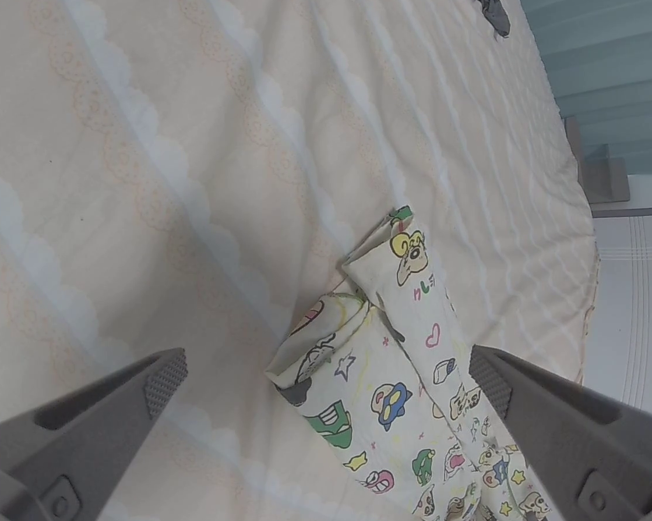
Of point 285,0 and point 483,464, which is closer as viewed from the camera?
point 285,0

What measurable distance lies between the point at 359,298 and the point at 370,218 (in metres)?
0.061

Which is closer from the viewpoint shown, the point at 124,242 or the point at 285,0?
the point at 124,242

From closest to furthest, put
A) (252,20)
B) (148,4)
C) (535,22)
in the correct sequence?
(148,4), (252,20), (535,22)

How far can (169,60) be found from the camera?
0.124m

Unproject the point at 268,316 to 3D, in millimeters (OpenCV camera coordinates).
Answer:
(-34, 34, 179)

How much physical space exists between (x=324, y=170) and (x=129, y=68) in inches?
5.21

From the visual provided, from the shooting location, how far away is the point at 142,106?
0.396 feet

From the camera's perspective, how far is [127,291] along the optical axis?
0.128m

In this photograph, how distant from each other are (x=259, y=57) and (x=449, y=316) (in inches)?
10.56

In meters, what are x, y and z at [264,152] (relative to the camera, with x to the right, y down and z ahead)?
(-0.036, -0.062, 0.167)

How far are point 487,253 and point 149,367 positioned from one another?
404mm

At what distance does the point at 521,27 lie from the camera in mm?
613

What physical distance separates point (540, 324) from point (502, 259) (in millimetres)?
237

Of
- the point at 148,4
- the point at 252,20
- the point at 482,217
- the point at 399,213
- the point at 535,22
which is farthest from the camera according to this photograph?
the point at 535,22

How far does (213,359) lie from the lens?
15.9 cm

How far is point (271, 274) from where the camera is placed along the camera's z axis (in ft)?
0.583

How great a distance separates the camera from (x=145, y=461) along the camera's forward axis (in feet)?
0.450

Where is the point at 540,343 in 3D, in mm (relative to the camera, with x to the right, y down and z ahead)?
(419, 179, 521)

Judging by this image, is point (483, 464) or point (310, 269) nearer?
point (310, 269)

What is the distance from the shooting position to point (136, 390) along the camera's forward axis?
0.068 meters

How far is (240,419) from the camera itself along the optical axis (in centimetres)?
17.2

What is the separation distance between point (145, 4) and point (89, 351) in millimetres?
179
